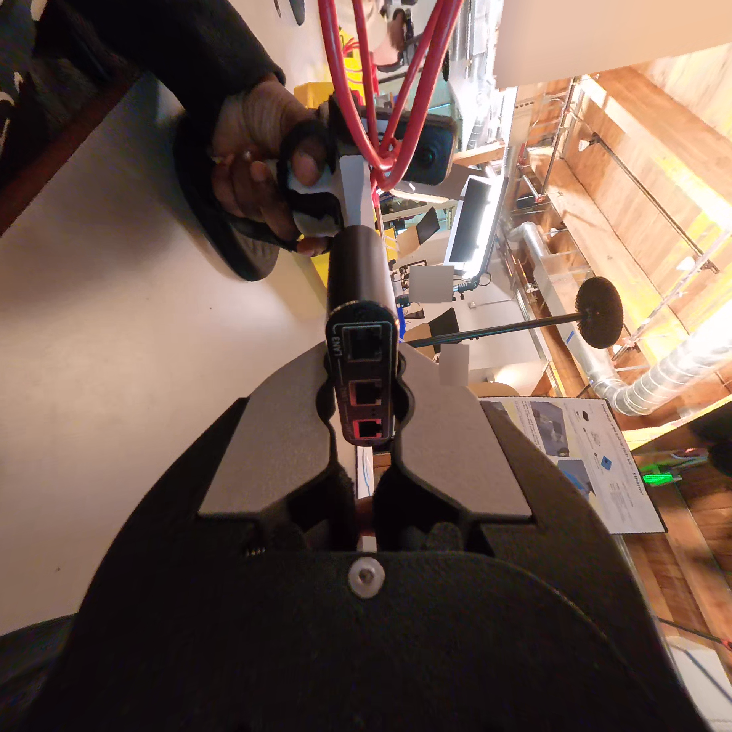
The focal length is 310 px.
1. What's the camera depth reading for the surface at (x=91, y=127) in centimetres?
15.9
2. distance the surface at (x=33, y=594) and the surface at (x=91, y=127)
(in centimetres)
21.3
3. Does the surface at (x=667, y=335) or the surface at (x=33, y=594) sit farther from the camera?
surface at (x=667, y=335)
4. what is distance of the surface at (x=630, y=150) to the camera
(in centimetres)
329.0
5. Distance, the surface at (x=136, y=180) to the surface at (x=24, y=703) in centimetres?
23.2
